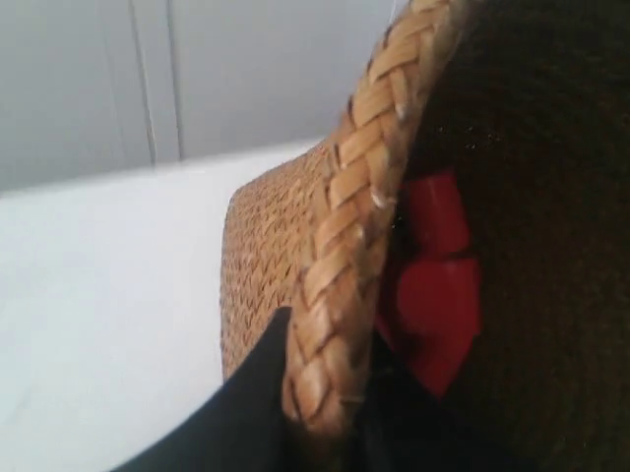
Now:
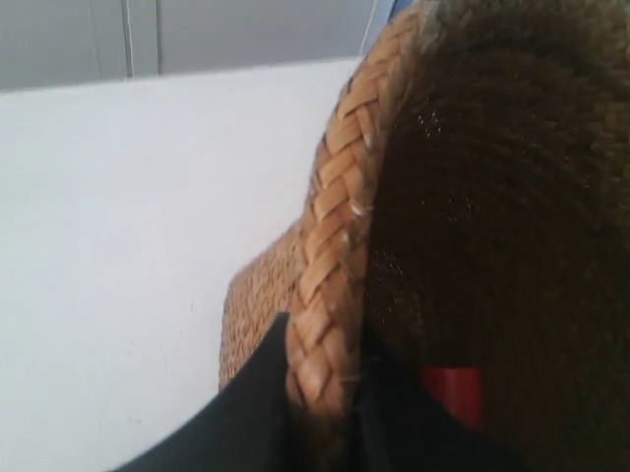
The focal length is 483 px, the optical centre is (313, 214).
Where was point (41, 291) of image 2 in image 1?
[77, 375]
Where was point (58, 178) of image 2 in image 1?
[91, 265]
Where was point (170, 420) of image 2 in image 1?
out of view
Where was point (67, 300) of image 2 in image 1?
[101, 382]
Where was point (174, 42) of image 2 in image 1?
[193, 125]
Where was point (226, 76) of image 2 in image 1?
[241, 154]
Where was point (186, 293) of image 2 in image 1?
[211, 368]
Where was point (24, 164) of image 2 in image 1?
[60, 254]
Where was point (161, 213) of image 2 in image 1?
[186, 291]
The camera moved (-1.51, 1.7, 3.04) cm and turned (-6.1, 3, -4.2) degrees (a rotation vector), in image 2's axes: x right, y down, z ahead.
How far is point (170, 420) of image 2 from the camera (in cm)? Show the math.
Match in image 1: out of view, so can't triangulate
Depth ≈ 37.4 cm
